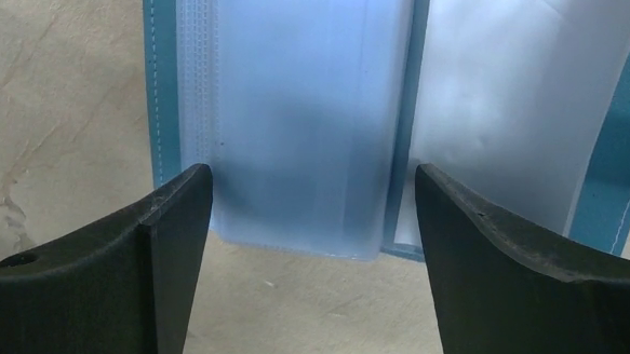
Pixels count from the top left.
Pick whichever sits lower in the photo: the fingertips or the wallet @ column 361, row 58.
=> The fingertips.
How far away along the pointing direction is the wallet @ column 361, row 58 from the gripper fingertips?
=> 1.6 cm.
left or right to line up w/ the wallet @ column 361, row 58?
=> Right.
